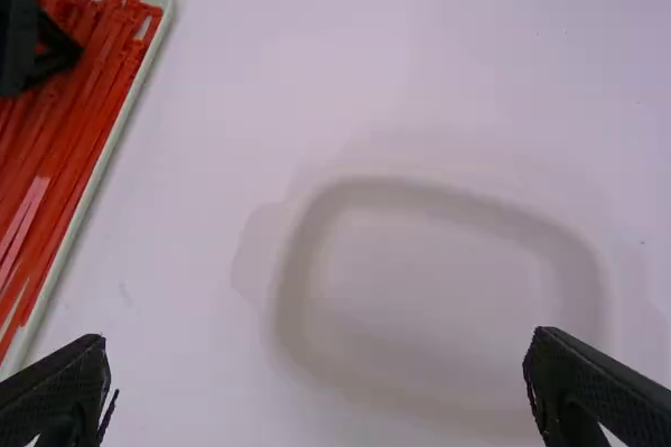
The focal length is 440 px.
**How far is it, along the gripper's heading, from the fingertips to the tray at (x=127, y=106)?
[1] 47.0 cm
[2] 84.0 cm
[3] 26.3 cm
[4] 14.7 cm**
[3]

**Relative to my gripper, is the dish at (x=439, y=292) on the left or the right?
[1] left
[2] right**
[2]

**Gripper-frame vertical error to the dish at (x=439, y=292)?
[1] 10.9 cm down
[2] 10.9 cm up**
[1]

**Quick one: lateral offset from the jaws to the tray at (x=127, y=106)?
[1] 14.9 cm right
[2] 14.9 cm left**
[2]

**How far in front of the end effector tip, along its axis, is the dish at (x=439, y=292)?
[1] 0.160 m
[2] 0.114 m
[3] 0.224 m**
[1]

